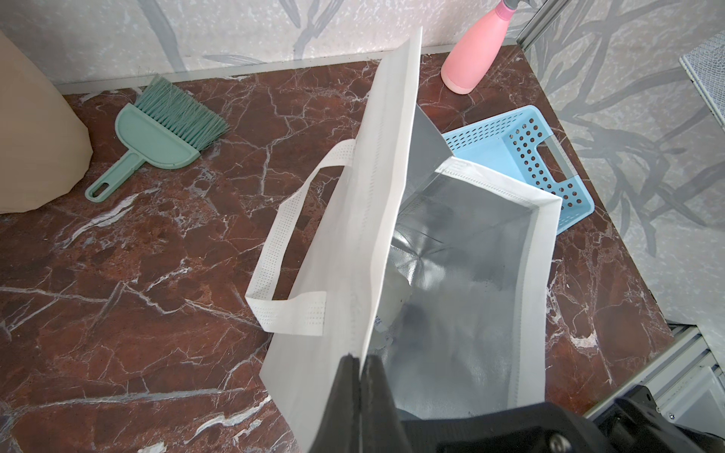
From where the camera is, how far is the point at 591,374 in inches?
17.80

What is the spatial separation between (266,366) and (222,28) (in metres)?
0.475

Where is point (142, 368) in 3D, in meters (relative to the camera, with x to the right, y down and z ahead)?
(-0.267, 0.164, 0.308)

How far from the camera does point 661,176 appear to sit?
532 millimetres

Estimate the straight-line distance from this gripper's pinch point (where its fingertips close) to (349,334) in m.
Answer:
0.015

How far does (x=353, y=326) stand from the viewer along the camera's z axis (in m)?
0.107

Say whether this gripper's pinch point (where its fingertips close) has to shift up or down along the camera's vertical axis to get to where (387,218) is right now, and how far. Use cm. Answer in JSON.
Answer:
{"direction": "up", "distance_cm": 5.3}

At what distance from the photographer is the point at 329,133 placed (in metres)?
0.454

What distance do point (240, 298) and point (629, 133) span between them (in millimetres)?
839

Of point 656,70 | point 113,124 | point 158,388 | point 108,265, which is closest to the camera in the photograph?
point 158,388

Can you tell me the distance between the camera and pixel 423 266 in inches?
15.88

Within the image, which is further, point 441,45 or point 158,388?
point 441,45

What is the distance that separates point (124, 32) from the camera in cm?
36.2

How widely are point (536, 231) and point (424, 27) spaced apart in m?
0.500

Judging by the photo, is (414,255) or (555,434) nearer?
(555,434)

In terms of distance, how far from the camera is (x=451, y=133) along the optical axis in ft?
1.361

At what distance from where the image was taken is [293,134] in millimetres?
436

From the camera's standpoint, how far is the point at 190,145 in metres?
0.382

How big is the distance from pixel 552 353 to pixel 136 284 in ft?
2.141

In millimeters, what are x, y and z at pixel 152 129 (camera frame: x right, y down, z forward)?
(-308, -132, 375)

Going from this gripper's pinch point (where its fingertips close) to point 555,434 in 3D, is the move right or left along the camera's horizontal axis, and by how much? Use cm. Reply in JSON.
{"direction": "right", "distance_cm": 7.5}

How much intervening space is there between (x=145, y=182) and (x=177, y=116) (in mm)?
105

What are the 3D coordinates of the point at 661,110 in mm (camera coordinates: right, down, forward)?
(603, -215, 508)

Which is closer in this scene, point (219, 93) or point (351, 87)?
point (219, 93)

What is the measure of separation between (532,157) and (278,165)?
489mm

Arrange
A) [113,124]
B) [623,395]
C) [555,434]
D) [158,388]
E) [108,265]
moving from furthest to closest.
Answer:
[623,395] → [113,124] → [108,265] → [158,388] → [555,434]

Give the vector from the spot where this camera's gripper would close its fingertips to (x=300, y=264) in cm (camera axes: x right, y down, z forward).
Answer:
(-9.2, 0.6, 28.6)
